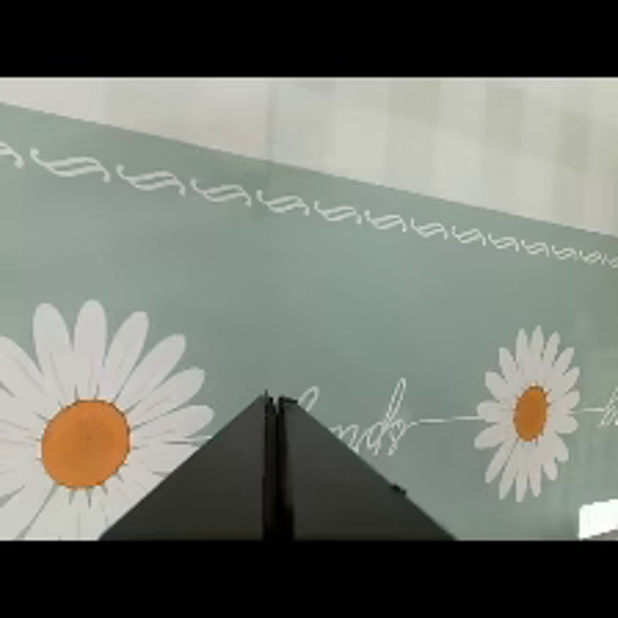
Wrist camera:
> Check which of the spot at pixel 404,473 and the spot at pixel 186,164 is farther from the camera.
Looks like the spot at pixel 404,473.
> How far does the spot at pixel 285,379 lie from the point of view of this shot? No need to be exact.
I'd say 33 centimeters.
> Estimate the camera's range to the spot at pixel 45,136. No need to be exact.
I'd say 26 centimeters.
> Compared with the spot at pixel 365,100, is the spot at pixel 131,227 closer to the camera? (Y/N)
Y
